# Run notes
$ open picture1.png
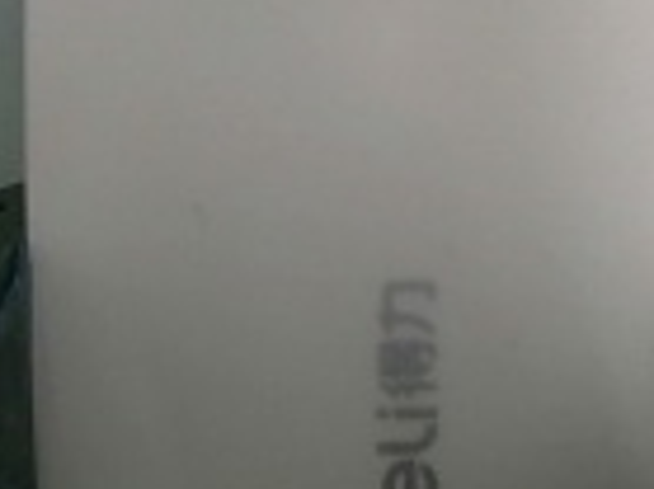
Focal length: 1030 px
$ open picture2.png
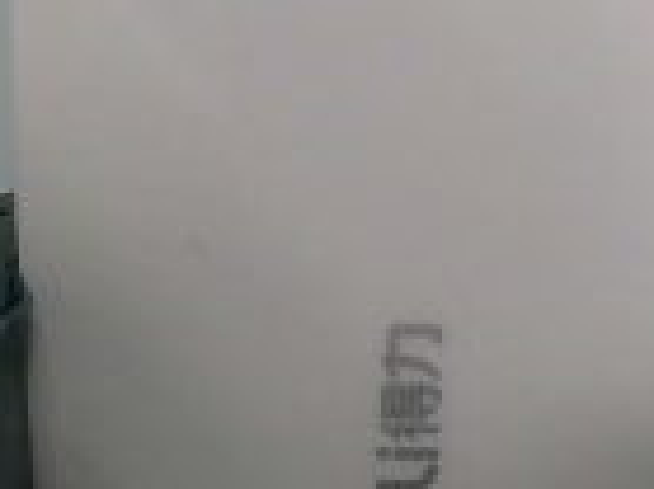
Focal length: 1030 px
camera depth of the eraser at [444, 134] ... 3.0 inches
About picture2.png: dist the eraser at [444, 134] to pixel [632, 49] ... 0.6 inches
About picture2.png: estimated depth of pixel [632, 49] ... 3.0 inches
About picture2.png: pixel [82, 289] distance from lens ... 3.2 inches
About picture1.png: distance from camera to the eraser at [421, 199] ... 3.2 inches
